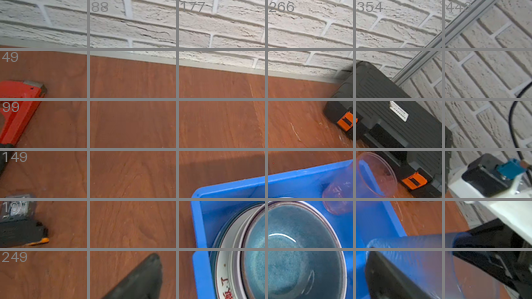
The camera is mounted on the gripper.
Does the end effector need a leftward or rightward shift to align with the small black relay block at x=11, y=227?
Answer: Left.
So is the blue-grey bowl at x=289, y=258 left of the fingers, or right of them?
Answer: Right.
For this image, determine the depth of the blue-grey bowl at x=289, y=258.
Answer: Around 32.8 centimetres.
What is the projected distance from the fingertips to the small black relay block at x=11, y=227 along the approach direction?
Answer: Around 15.1 centimetres.
